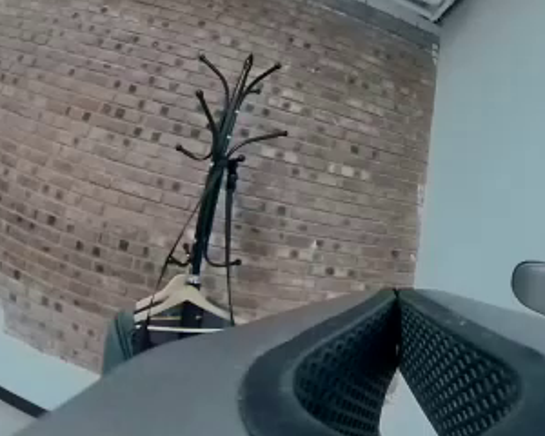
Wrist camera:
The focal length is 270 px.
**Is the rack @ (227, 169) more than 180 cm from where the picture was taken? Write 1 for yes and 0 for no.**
0

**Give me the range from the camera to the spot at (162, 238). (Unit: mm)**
1224 mm.

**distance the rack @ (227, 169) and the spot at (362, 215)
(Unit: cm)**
66 cm.

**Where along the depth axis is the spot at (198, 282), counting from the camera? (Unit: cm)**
94 cm.

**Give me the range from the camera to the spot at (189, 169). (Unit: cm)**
122 cm.

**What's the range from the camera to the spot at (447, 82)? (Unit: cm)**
114 cm.

